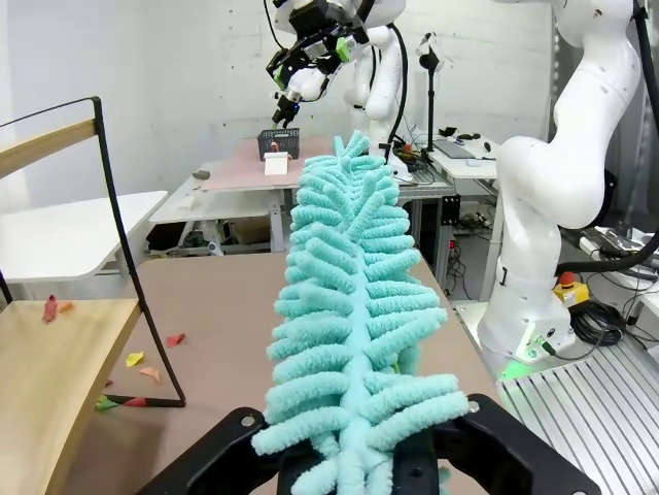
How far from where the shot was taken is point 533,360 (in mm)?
617

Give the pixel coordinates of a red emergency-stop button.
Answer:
(565, 282)

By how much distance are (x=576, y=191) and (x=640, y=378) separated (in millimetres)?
450

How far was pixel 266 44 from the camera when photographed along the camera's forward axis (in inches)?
105.66

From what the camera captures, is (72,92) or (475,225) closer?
(72,92)

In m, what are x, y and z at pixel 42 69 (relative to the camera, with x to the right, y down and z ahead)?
(-1.408, -0.898, 1.270)

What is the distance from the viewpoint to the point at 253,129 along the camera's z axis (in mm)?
3017

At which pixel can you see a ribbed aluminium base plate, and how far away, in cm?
(609, 413), 49.3 cm

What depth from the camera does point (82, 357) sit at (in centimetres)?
26.1

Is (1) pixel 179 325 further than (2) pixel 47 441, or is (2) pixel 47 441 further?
(1) pixel 179 325

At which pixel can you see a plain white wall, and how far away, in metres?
[206, 73], 2.723 metres

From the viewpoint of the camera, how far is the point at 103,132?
263 millimetres

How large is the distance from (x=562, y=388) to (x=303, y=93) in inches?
57.86

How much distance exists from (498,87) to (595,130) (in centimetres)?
303.4

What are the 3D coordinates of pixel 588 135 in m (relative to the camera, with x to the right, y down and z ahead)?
(0.388, -0.176, 0.447)

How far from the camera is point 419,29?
103.46 inches

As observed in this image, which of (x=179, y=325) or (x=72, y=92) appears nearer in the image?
(x=179, y=325)

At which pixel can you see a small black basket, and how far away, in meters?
[279,141], 1.733 meters

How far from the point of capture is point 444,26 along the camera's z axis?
2633 millimetres

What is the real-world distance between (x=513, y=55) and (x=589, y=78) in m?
3.09

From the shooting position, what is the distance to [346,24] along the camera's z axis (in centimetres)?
46.9
